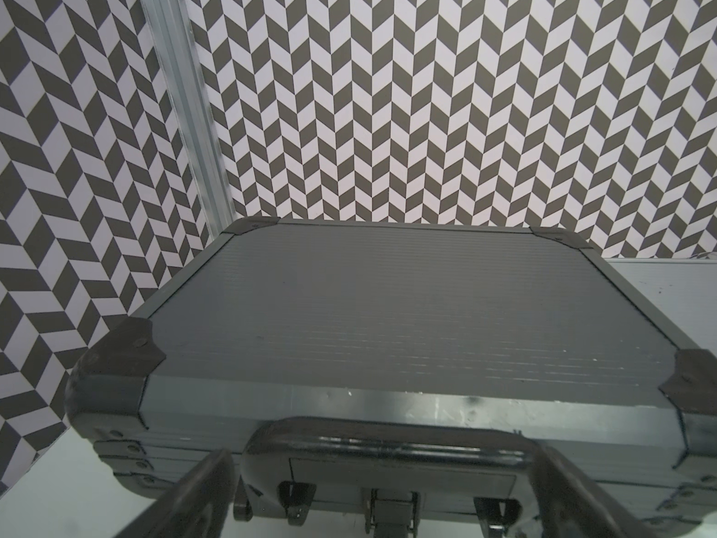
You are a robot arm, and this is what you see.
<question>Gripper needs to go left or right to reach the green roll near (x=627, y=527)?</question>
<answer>not in the image</answer>
<question>Point to a handle, then give the depth in m.</question>
<answer>(x=387, y=441), 0.107 metres</answer>
<question>Point to a dark grey ribbed case, then give the depth in m.</question>
<answer>(x=402, y=312), 0.178 metres</answer>
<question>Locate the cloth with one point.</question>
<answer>cloth not visible</answer>
